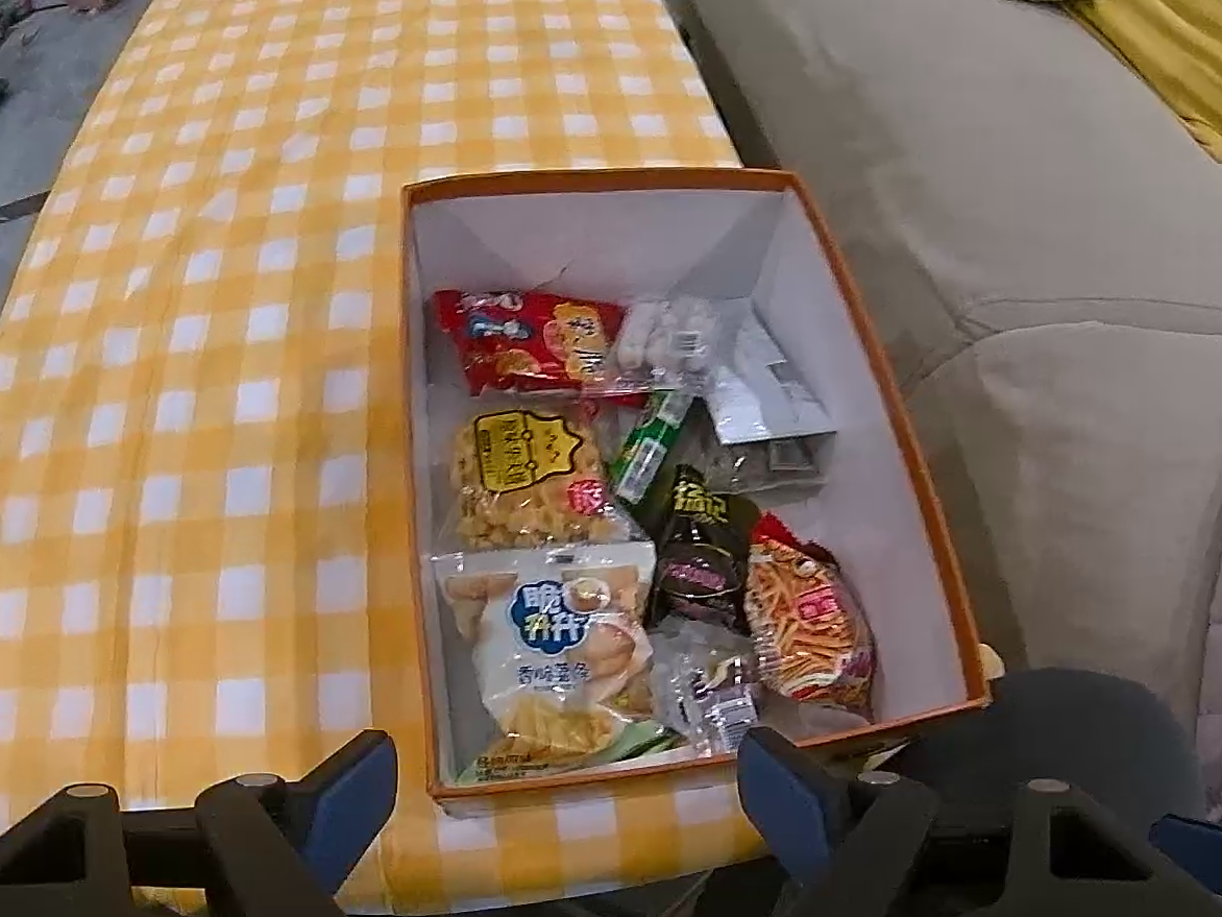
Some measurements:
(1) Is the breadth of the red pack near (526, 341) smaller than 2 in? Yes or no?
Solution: No
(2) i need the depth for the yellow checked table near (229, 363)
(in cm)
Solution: The yellow checked table near (229, 363) sits about 45.1 cm away.
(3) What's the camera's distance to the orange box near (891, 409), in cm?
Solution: I'd say 32.5 cm.
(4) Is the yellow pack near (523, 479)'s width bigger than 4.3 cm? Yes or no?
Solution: Yes
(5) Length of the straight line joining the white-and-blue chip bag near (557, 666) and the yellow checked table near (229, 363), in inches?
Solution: roughly 11.4 in
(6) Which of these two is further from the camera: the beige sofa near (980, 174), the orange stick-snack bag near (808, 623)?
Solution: The farther one is the beige sofa.
